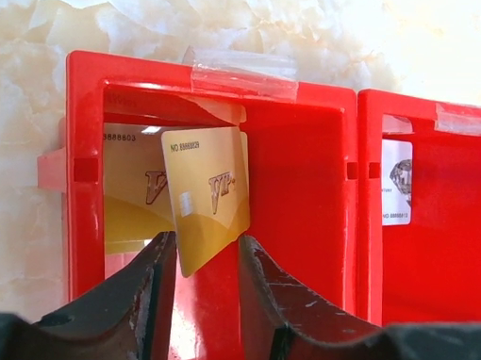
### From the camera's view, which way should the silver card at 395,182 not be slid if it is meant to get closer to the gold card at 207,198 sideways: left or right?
right

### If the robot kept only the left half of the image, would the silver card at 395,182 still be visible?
no

